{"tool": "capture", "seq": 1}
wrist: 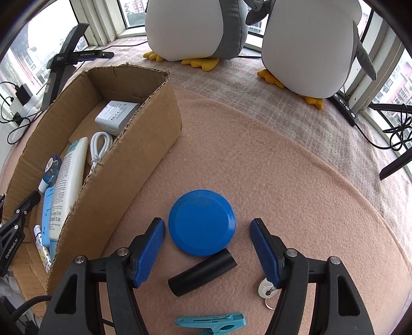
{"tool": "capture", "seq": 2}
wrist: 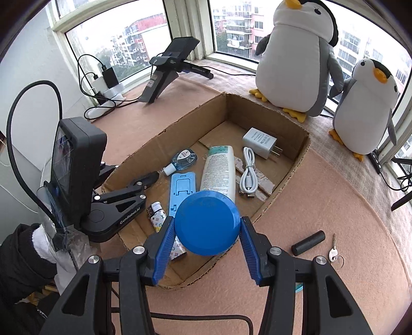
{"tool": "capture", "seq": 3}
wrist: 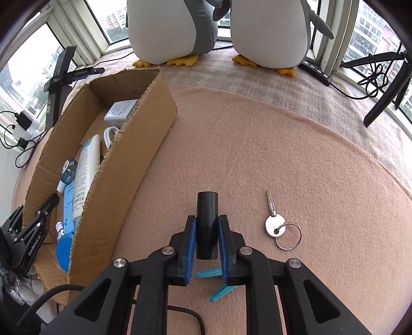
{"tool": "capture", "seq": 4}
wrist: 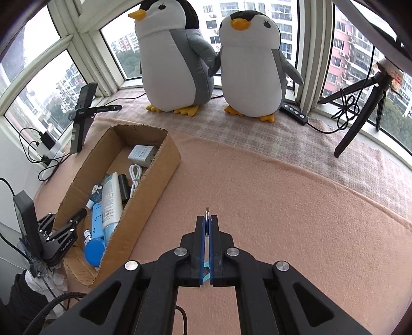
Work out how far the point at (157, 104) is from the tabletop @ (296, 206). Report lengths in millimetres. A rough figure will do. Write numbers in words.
Three hundred fifty-five millimetres
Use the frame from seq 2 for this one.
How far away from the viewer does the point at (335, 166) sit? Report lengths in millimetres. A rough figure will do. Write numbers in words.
Two hundred twenty-seven millimetres
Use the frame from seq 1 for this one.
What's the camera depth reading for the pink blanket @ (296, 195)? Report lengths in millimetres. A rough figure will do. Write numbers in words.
One hundred twenty-seven millimetres
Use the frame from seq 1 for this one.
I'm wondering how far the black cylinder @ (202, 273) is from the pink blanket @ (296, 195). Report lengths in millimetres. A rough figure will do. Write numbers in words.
One hundred two millimetres
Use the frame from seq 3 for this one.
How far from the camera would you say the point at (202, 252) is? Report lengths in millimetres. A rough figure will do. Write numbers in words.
One hundred four millimetres
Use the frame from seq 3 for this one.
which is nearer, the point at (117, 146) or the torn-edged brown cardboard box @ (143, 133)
The point at (117, 146)
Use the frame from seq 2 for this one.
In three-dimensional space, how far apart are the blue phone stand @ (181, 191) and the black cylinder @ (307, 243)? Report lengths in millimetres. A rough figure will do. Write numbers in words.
One hundred eighty-eight millimetres
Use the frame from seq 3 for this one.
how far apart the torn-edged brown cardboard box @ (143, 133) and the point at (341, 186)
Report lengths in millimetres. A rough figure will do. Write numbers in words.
Two hundred seven millimetres
